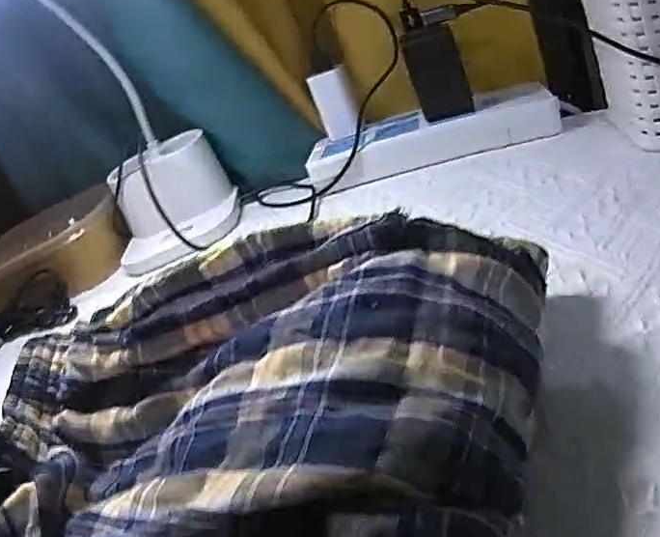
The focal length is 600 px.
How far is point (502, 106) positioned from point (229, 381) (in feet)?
1.029

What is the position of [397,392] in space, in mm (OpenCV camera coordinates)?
(18, 33, 156)

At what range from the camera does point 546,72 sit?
43.2cm

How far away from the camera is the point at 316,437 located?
0.485 ft

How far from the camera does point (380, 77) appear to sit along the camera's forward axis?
0.457 m

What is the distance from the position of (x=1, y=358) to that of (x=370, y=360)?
1.300 feet

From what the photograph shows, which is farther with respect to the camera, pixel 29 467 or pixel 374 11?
pixel 374 11

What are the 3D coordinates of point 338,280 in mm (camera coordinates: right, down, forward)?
(3, 4, 196)

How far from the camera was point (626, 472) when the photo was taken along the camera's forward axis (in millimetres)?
159

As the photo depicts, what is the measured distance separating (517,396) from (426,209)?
8.40 inches

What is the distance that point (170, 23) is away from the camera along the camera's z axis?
1.299 feet

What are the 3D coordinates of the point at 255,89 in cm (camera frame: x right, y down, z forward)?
(-5.9, -14.1, 44.9)

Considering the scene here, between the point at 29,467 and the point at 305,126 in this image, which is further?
the point at 305,126

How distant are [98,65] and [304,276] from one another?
0.358 metres

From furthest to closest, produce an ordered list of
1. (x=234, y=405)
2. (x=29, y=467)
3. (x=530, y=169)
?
1. (x=530, y=169)
2. (x=29, y=467)
3. (x=234, y=405)

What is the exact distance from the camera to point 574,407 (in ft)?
0.621

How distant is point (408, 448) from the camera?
140 mm

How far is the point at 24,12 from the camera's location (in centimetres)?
43.0

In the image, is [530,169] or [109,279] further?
[109,279]

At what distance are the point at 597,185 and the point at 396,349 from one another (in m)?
0.213

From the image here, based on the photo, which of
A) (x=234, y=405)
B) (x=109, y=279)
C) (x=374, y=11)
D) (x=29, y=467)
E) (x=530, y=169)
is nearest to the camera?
(x=234, y=405)

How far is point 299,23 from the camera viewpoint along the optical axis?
45.7 cm

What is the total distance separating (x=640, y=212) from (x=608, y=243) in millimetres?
33
